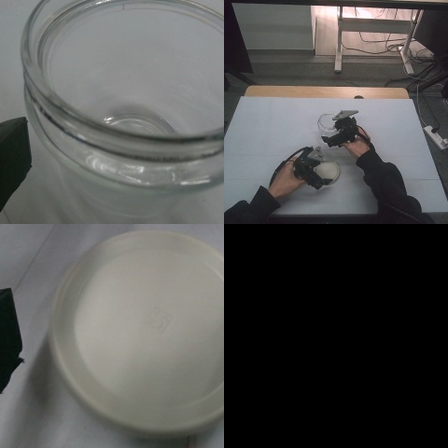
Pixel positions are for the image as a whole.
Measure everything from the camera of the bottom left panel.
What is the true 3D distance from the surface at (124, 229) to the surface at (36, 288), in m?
I'd say 0.054m.
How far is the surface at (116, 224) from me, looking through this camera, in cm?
13.8cm.
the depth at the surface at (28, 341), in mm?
Close to 119mm.
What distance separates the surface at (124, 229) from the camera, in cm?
13.7cm or so.
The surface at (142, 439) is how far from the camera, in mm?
It's roughly 106mm from the lens.
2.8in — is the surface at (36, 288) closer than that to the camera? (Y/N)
N
